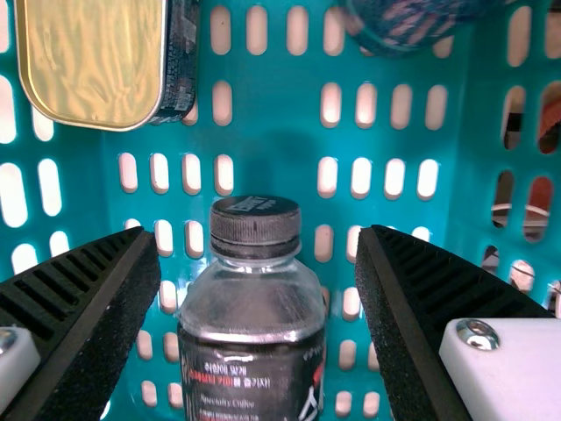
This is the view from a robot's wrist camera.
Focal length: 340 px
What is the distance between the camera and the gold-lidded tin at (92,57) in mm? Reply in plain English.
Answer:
The camera is 126 millimeters from the gold-lidded tin at (92,57).
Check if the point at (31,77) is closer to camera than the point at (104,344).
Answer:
No
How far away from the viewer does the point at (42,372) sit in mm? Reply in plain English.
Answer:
Somewhere near 64 millimeters.
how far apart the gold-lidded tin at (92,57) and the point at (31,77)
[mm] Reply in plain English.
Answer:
The distance is about 26 millimeters.
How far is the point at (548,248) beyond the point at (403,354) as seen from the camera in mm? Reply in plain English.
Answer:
My estimate is 52 millimeters.
